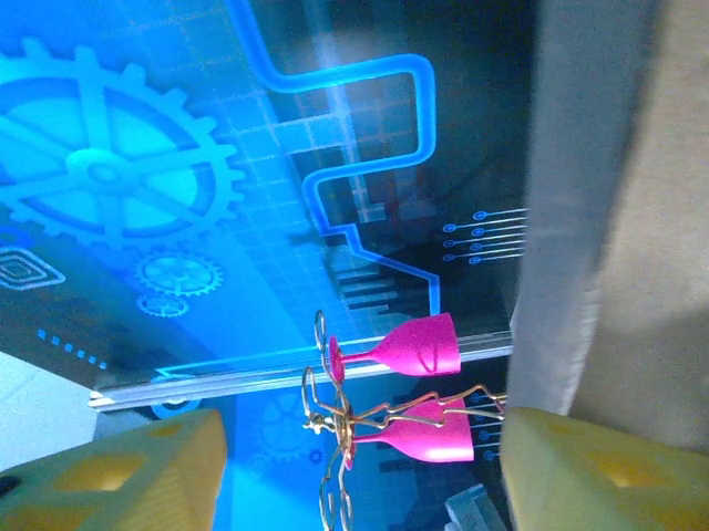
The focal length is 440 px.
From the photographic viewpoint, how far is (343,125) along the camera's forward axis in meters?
0.423

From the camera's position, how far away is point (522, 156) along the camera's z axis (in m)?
0.473

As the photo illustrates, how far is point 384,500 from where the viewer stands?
0.808m

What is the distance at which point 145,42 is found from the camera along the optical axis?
34.0 centimetres

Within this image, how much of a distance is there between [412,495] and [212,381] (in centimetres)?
48.2

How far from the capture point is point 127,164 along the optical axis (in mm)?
445

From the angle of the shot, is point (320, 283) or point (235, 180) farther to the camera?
point (320, 283)

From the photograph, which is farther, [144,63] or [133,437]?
[144,63]

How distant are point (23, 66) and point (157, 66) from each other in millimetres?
106

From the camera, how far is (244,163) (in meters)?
0.456

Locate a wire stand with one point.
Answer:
[345,422]

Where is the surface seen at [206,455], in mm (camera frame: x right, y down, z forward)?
(-29, 36, 84)

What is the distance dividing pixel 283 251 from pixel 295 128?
0.213 m

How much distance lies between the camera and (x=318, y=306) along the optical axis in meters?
0.741

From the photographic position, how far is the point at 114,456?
0.234 feet

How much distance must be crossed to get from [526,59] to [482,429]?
690 millimetres

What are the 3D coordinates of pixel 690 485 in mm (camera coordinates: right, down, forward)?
(47, 30, 60)
